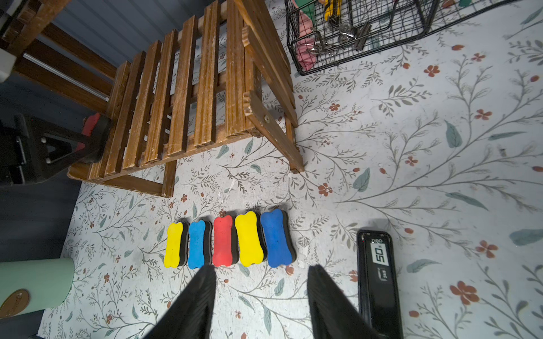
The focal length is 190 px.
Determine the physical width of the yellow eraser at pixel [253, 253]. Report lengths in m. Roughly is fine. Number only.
0.04
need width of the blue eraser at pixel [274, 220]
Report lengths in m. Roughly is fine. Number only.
0.04
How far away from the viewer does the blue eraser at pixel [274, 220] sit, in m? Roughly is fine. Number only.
0.28
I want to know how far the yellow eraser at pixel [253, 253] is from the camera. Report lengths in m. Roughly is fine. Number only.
0.28
